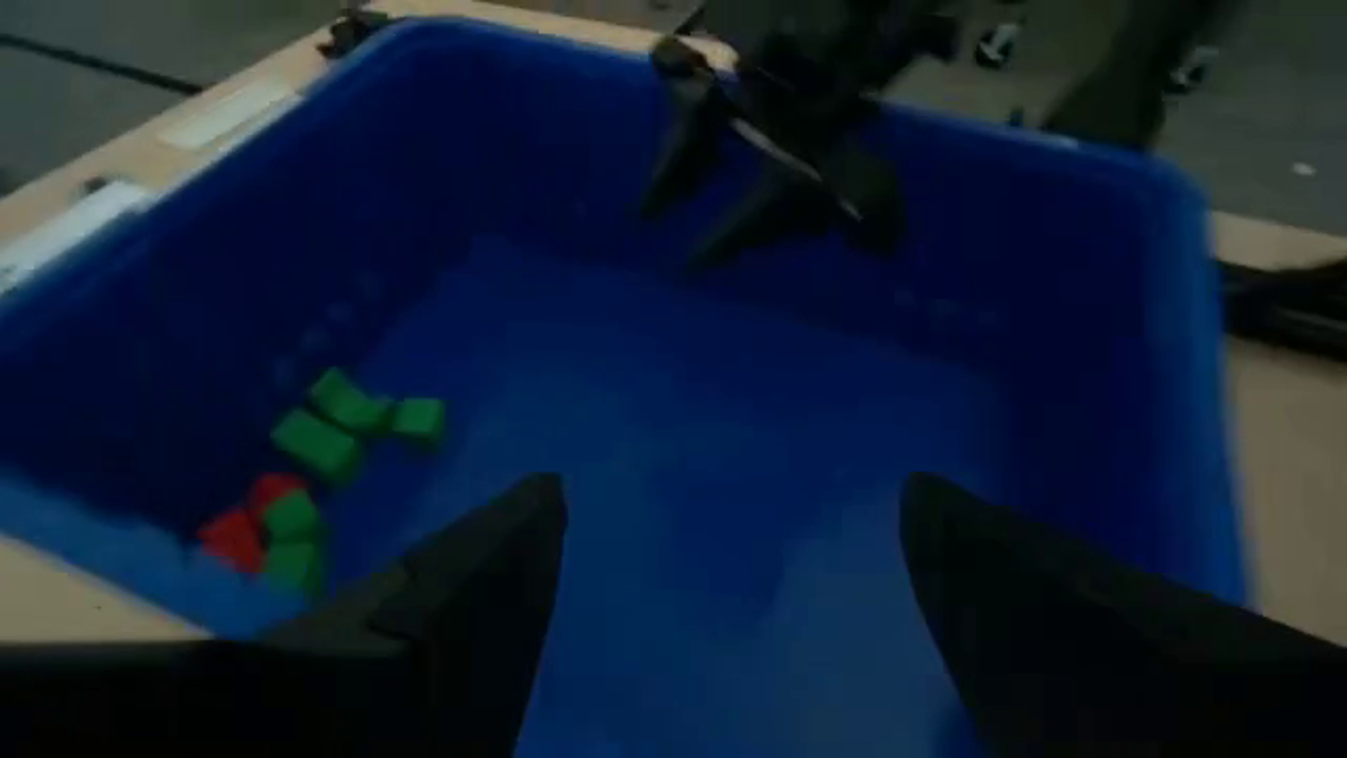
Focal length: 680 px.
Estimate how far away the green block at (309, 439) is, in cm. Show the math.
Actual span ≈ 6.7 cm
Opposite edges: (280, 421), (357, 470)
Span in pixels = √((357 − 280)² + (470 − 421)²) = 91 px
Depth = focal length × actual span / span in pixels = 680 × 6.7 / 91 = 50.1 cm
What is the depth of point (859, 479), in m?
0.498
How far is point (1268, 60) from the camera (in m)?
2.308
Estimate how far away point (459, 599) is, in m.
0.067
